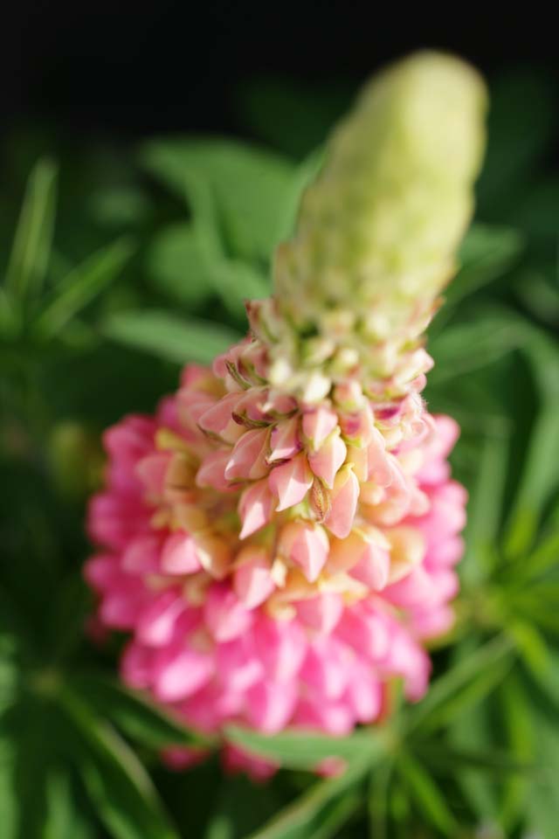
(1) The pink petal @ column 342, row 502 — how long is it? Use cm. Reply in plain English.
Solution: 1.2 centimeters.
(2) Give your best guess for how wide the lupine flower is. Use cm. Reply in plain English.
Solution: It measures about 6.3 centimeters.
(3) How far from the camera would you say the pink petal @ column 342, row 502 is? Use cm. Reply in plain English.
Solution: About 25.9 centimeters.
(4) Is the pale green bud cone or the lupine flower the nearer one? Reply in plain English.
Solution: Looks like the pale green bud cone.
(5) What distance is the green leaf @ column 311, row 746 from the camera at? Use cm. Reply in plain English.
Solution: Depth: 32.0 centimeters.
